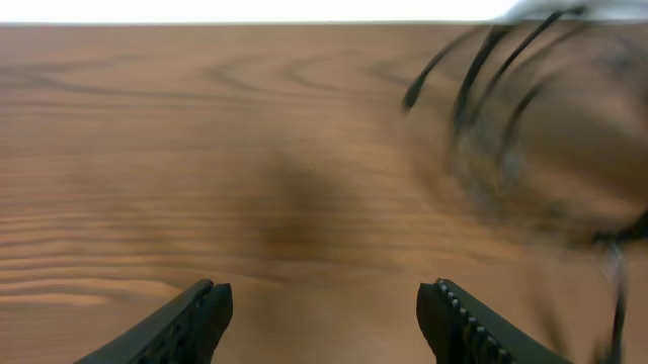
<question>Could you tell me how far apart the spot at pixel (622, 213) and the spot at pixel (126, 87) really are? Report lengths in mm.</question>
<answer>542mm</answer>
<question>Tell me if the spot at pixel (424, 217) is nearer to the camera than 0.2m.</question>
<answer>no</answer>
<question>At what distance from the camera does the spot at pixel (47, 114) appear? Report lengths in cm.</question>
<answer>33.8cm</answer>
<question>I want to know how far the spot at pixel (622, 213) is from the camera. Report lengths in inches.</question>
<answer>13.0in</answer>
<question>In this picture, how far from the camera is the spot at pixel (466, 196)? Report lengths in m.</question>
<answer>0.326m</answer>
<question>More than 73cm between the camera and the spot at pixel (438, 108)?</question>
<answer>no</answer>
